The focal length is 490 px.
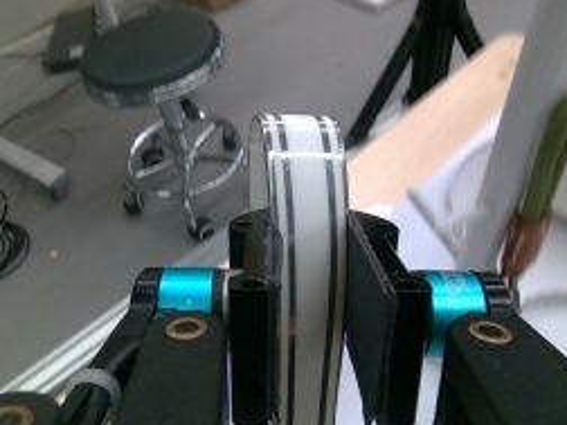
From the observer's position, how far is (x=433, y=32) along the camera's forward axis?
4.355 ft

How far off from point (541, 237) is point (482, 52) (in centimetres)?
43.6

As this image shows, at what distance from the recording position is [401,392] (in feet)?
0.257

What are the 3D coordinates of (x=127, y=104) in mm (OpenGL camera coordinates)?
(-317, 218, -982)

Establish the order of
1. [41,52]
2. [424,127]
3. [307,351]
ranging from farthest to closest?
[41,52], [424,127], [307,351]

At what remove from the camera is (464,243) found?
0.265 m

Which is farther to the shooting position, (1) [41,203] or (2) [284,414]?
(1) [41,203]

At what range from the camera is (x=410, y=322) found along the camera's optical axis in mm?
76

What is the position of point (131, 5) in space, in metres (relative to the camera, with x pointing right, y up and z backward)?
(-0.700, 0.951, -2.244)

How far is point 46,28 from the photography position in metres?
2.084

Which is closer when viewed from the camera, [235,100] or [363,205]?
[363,205]

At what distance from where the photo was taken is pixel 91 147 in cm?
154.1

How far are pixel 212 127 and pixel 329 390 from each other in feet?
4.334

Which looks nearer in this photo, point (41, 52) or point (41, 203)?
point (41, 203)

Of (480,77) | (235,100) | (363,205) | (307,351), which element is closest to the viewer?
(307,351)

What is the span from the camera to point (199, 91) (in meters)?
1.717

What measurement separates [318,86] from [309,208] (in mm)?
1629

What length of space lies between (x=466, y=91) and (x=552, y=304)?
286 millimetres

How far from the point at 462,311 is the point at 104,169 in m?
1.502

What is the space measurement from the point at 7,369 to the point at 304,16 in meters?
1.629

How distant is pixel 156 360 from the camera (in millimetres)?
63

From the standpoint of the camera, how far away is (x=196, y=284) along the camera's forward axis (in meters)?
0.085

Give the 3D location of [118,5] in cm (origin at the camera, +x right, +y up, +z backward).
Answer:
(-76.9, 95.9, -225.9)
